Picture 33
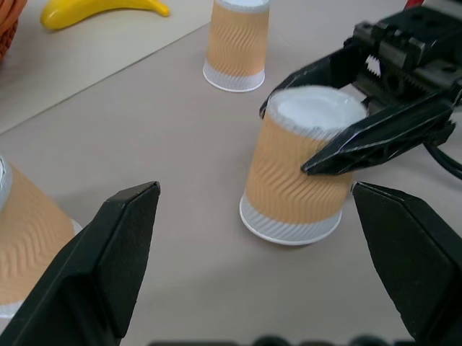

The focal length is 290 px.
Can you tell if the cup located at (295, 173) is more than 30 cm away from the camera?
No.
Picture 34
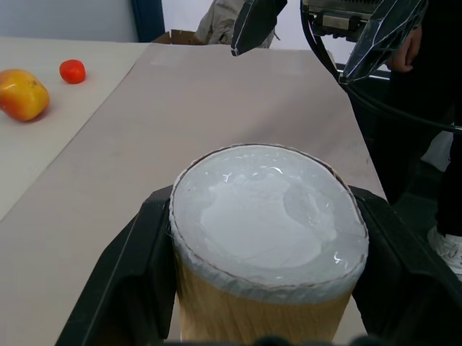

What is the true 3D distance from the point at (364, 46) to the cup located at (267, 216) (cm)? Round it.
8 cm.
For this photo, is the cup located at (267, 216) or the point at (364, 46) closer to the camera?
The cup located at (267, 216).
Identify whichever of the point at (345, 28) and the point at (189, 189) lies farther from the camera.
The point at (345, 28).
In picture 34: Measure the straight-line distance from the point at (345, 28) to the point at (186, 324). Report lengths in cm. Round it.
18 cm.
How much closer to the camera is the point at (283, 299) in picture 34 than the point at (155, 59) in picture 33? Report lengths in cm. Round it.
27 cm.
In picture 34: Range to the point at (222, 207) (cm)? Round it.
7 cm.
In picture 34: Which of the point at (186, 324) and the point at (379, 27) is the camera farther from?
The point at (379, 27).
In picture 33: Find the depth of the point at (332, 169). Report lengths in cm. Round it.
14 cm.
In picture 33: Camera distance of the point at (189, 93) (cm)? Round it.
30 cm.
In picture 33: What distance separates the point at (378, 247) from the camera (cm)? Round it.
9 cm.
